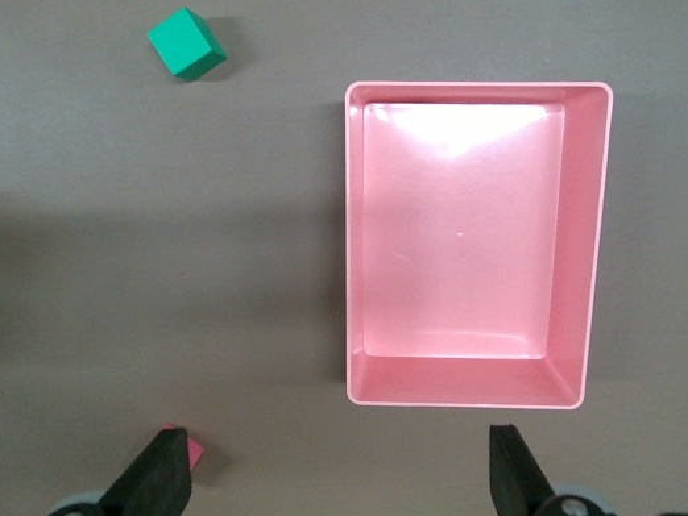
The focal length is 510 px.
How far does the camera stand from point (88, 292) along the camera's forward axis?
64.3 centimetres

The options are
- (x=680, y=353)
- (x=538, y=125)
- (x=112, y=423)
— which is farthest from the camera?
(x=112, y=423)

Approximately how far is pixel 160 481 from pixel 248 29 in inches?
20.54

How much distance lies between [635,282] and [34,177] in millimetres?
713

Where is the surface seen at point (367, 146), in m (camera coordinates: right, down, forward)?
(0.026, -0.124, 0.565)

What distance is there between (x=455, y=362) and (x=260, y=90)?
0.387 m

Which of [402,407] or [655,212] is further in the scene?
[402,407]

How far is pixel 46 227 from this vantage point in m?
0.628

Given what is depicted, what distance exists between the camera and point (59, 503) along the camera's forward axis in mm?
718

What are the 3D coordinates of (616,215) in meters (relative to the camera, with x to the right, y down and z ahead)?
(0.307, -0.048, 0.555)

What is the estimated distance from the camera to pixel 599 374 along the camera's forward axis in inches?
23.58

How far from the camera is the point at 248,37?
0.554m

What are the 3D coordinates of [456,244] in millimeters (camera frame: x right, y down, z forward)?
(130, -16, 581)

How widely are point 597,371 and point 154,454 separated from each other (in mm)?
591

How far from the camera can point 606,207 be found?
0.554m

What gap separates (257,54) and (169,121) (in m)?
0.126

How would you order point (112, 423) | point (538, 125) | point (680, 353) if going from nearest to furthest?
1. point (538, 125)
2. point (680, 353)
3. point (112, 423)

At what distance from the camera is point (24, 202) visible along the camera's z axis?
624 mm

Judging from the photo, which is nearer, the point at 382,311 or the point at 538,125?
the point at 538,125

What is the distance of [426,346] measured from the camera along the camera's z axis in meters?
0.615

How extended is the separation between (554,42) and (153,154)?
46.0 cm

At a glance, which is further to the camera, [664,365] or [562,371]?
[664,365]

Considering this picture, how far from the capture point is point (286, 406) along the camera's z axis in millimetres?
651
